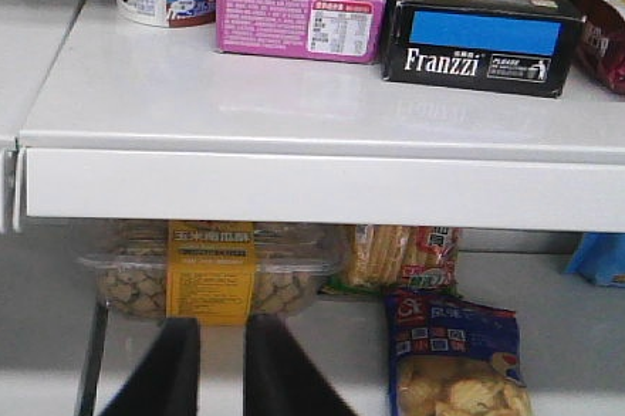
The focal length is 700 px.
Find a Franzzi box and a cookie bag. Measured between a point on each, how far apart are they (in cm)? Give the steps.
Franzzi box: at (475, 26), depth ≈ 33.2 cm
Cookie bag: at (469, 393), depth ≈ 54.6 cm
Gap in the image plane ≈ 24.4 cm
Depth gap = 54.6 − 33.2 = 21.4 cm
Straight-line distance = √(gap in the image plane² + depth gap²) = √(24.4² + 21.4²) = 32.5 cm
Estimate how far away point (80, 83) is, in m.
0.341
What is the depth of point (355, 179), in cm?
29.0
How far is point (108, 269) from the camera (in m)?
0.606
